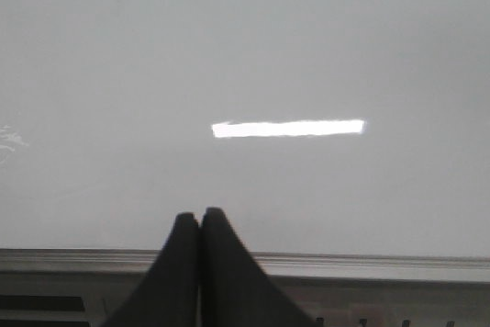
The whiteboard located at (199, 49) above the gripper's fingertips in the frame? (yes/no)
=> yes
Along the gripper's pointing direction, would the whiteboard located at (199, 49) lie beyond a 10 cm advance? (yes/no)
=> yes
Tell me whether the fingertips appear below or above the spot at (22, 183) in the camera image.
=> below
